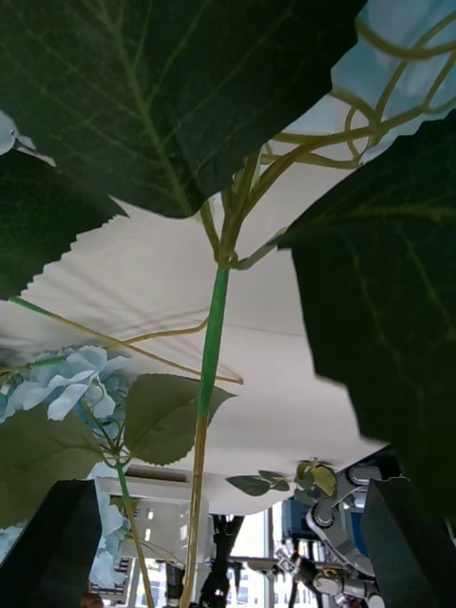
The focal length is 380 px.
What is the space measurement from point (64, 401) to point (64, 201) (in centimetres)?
17.1

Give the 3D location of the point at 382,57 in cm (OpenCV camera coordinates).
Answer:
(5.1, -8.0, 11.8)

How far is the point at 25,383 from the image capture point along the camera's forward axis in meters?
0.27

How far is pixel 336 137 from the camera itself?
141 millimetres

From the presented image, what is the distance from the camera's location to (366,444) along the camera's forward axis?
1.452ft

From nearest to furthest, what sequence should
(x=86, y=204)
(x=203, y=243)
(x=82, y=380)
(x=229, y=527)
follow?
(x=86, y=204)
(x=203, y=243)
(x=82, y=380)
(x=229, y=527)

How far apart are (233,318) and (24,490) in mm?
204

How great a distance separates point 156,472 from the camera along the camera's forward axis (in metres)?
0.62

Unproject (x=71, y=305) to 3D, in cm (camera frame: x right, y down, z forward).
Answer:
(-9.9, 0.0, 24.4)

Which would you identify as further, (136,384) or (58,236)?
(136,384)

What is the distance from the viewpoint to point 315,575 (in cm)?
179.1

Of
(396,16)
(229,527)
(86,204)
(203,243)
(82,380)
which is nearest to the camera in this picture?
(396,16)

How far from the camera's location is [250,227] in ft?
0.60

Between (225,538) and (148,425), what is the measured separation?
3.384 ft

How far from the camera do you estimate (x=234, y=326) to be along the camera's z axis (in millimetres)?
252

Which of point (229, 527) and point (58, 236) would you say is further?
point (229, 527)

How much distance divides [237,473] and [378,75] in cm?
59.1

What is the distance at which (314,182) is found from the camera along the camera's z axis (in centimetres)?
16.0

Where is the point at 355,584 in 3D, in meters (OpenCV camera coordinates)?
(0.651, 1.373, 1.812)

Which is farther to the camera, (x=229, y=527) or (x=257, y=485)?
(x=229, y=527)

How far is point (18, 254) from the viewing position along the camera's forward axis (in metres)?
0.12

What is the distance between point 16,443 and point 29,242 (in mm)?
214

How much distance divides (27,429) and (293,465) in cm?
38.9
